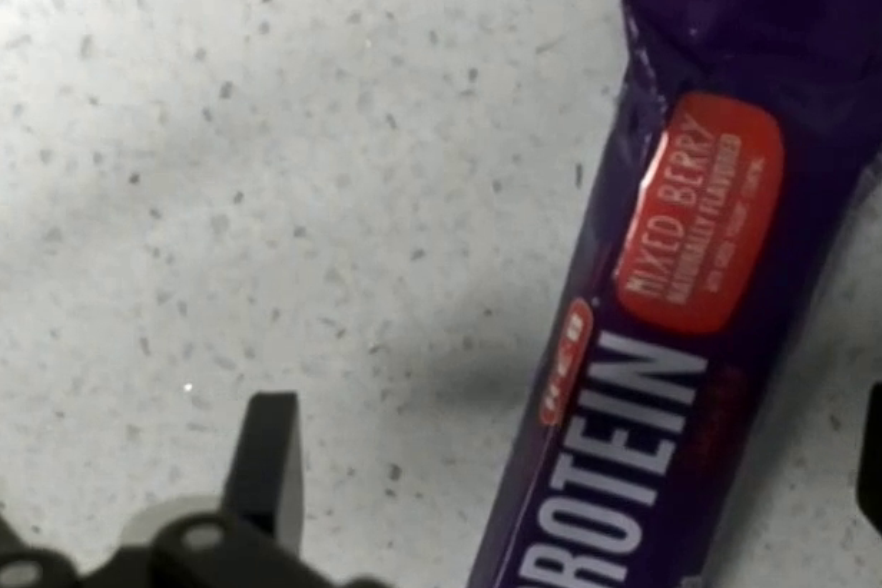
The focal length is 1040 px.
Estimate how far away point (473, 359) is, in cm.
18.6
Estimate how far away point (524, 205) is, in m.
0.18
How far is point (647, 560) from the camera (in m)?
0.17
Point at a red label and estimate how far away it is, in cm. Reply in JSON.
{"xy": [715, 172], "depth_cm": 15.3}
